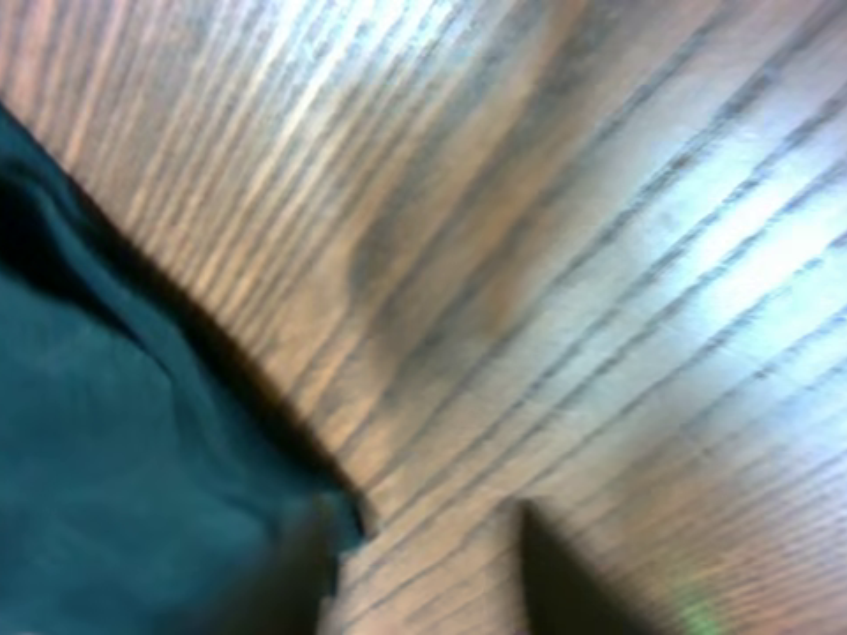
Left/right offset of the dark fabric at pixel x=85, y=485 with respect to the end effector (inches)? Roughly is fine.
Roughly 4 in left for the dark fabric at pixel x=85, y=485.
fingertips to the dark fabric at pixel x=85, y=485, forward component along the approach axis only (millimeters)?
It's 47 mm.
